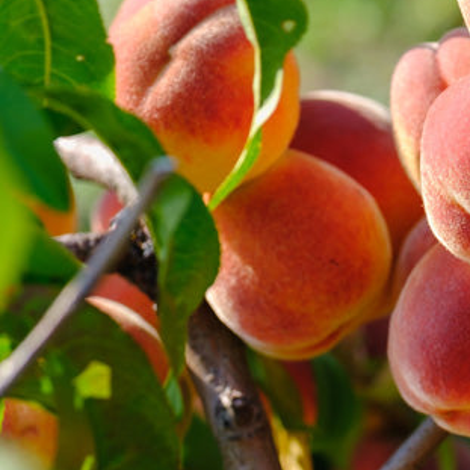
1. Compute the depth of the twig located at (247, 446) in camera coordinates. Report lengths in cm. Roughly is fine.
58 centimeters
